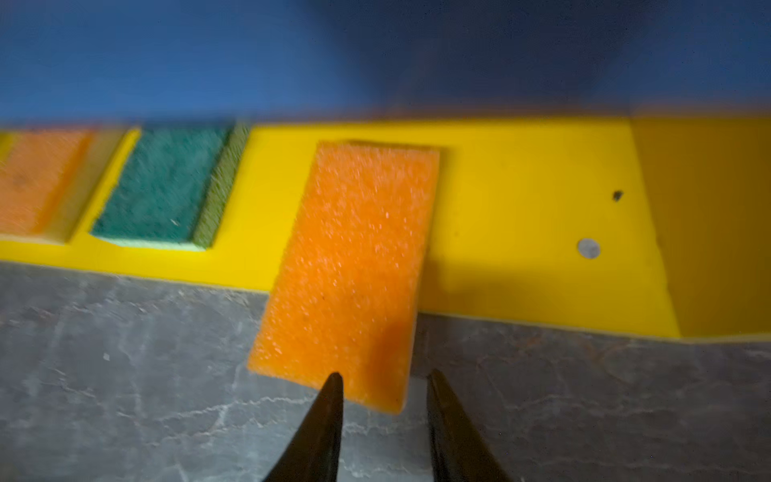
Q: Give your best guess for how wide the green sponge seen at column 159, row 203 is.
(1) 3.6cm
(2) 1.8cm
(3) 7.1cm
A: 3
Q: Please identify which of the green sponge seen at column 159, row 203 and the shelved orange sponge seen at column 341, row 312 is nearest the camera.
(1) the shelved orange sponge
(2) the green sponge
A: 1
